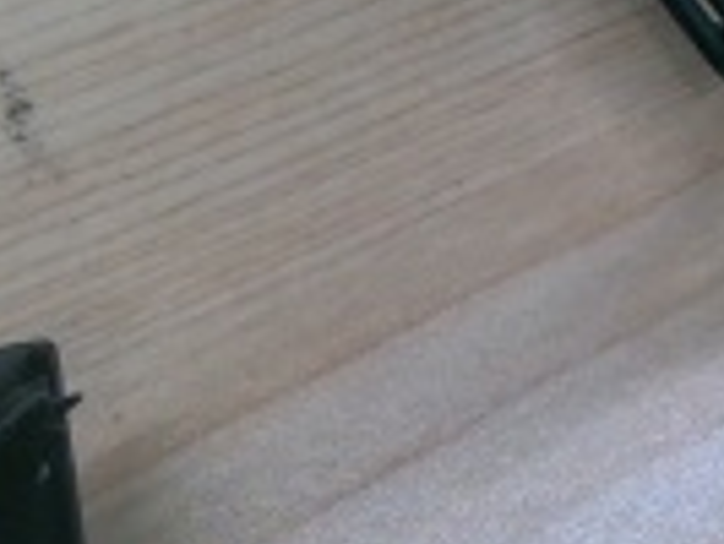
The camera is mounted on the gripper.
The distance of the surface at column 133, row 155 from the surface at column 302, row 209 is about 0.7 in.
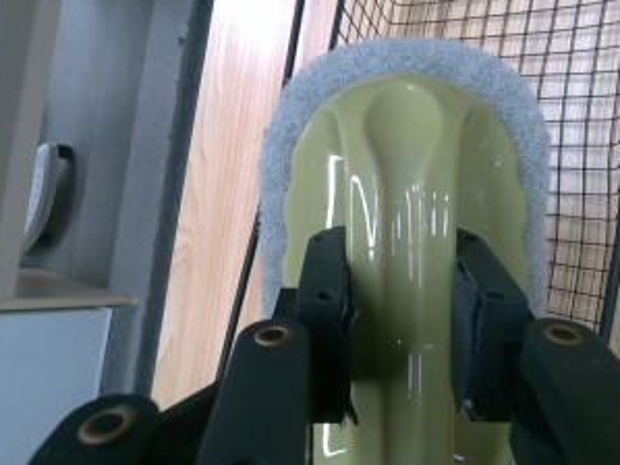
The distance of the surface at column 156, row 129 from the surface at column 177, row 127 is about 3.7 in.
